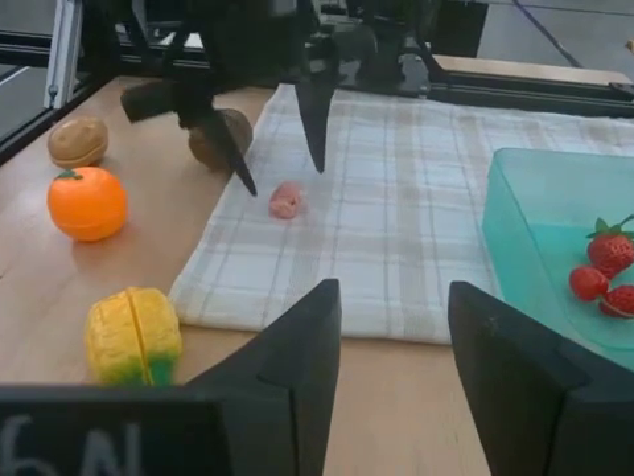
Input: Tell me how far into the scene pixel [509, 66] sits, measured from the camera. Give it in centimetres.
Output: 64.8
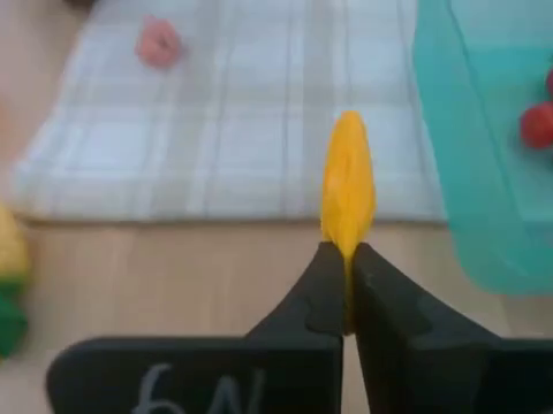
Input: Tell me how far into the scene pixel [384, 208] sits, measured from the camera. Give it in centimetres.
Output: 19.4
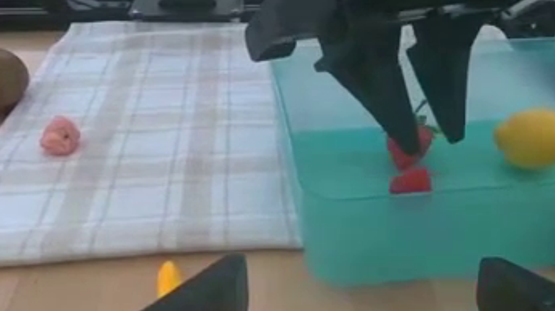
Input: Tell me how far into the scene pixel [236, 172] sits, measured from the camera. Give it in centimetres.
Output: 37.8
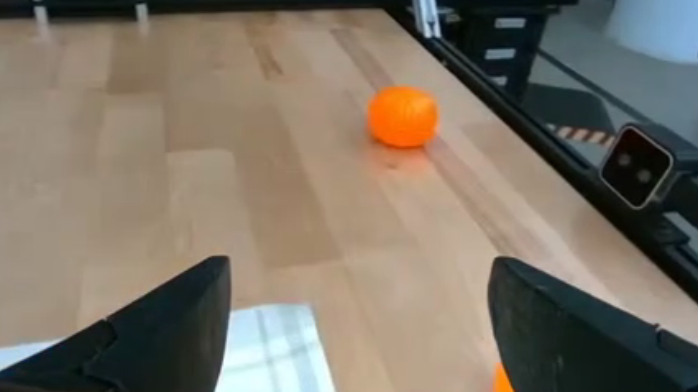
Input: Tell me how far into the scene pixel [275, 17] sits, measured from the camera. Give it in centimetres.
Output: 63.7
